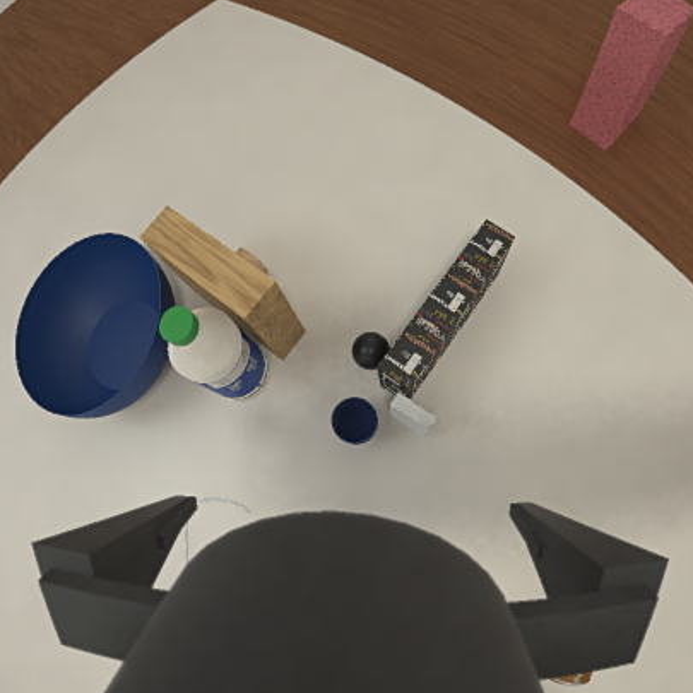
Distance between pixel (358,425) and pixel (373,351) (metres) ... 0.080
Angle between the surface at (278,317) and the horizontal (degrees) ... 90
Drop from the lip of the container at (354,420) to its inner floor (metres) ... 0.036
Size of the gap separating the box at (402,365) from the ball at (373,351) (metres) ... 0.008
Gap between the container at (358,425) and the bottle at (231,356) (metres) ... 0.085
